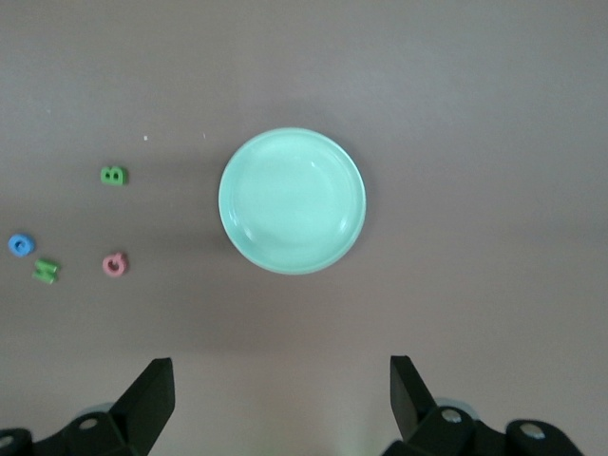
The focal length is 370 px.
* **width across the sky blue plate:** 198 millimeters
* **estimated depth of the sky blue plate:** 512 millimeters
